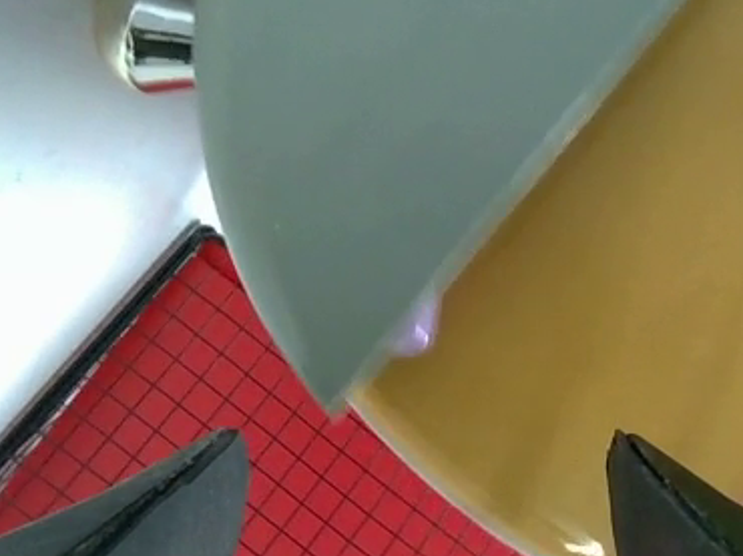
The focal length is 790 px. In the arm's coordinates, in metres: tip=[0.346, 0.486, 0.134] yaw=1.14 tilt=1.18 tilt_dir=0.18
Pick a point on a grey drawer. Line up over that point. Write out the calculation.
Grey drawer: pixel (418, 67)
Spot straight below the gripper: (323, 372)
Gap right in the picture ≈ 0.054 m
Gap up in the picture ≈ 0.009 m
Picture right, in the arm's axes = (cos(yaw), sin(yaw)) = (cos(1.14), sin(1.14)) = (0.418, 0.909)
Picture up, in the arm's axes = (-sin(yaw), cos(yaw)) = (-0.909, 0.418)
Move = gap right × picture right + gap up × picture up = 0.054 × (0.418, 0.909) + 0.009 × (-0.909, 0.418) = (0.014, 0.053) m
Target = tip + move = (0.346, 0.486) + (0.014, 0.053) = (0.360, 0.539) m
Length of the move = √(0.014² + 0.053²) = 0.055 m
Lined up to begin with (within 0.02 m)? 0.055 ≥ 0.02, so no
